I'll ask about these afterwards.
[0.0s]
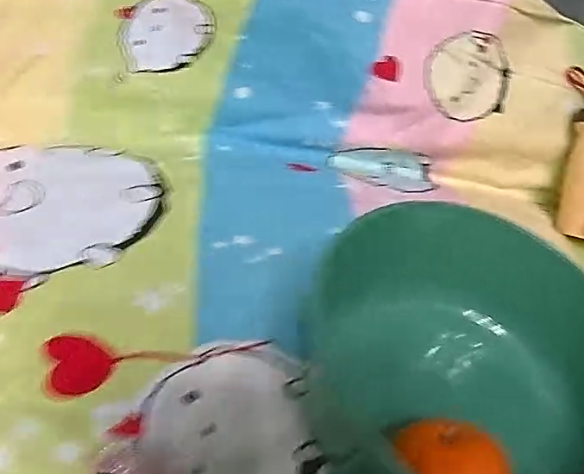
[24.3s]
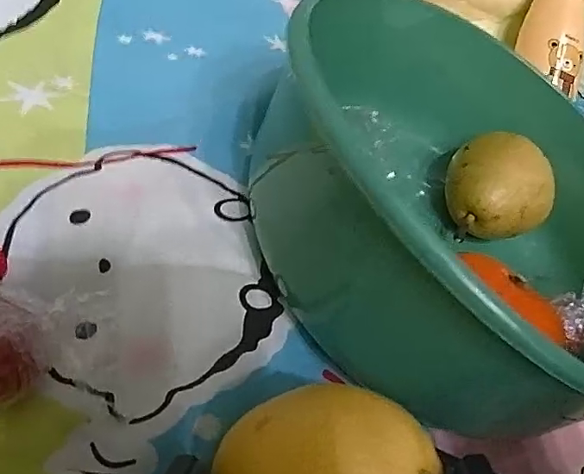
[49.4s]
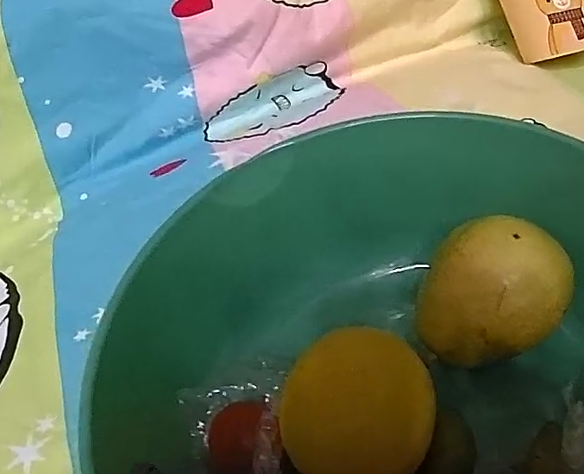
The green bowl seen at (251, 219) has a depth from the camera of 207 mm.
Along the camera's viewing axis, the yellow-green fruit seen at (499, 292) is 175 mm out.
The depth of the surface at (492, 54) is 382 mm.
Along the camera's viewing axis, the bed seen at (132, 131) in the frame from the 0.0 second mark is 445 mm out.
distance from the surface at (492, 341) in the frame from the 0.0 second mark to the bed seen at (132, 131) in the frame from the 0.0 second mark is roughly 338 mm
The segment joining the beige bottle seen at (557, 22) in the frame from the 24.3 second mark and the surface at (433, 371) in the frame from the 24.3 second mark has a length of 424 mm.
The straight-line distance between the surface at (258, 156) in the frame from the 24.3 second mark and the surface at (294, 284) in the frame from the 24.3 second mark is 48 mm.
